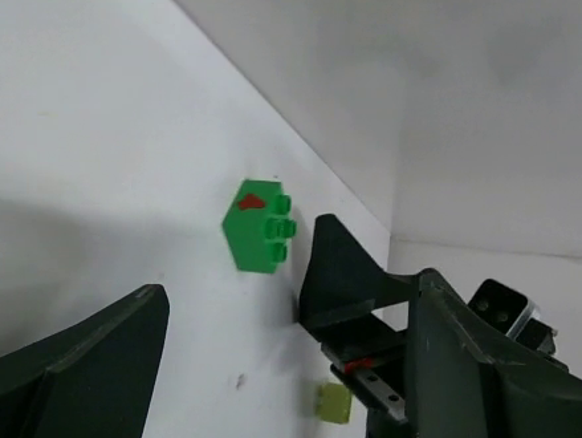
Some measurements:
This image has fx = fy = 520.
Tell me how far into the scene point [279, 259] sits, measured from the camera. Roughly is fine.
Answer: ~25 cm.
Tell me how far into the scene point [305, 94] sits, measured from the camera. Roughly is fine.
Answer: ~26 cm.
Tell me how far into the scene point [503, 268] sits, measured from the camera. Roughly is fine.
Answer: ~79 cm.
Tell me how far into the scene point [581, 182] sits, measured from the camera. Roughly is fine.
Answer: ~36 cm.
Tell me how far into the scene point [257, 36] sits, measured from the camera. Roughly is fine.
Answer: ~21 cm.
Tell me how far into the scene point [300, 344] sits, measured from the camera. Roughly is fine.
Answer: ~37 cm.
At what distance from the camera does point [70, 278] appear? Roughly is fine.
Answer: ~14 cm.
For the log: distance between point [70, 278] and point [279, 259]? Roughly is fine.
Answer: ~12 cm.
